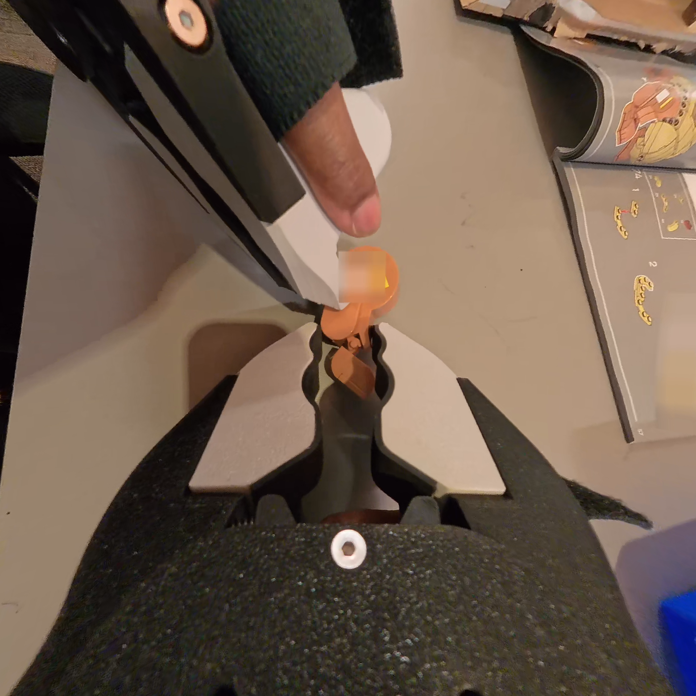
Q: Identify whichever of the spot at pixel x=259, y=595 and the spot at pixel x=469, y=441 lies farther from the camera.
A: The spot at pixel x=469, y=441
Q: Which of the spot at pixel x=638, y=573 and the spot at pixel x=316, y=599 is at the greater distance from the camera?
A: The spot at pixel x=638, y=573
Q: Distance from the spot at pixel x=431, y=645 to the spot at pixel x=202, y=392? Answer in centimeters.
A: 12.6 cm
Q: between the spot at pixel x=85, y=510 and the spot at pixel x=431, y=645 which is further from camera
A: The spot at pixel x=85, y=510
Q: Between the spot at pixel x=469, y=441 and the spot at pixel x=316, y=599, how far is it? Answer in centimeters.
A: 4.8 cm
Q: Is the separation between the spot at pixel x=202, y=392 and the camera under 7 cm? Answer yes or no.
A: No
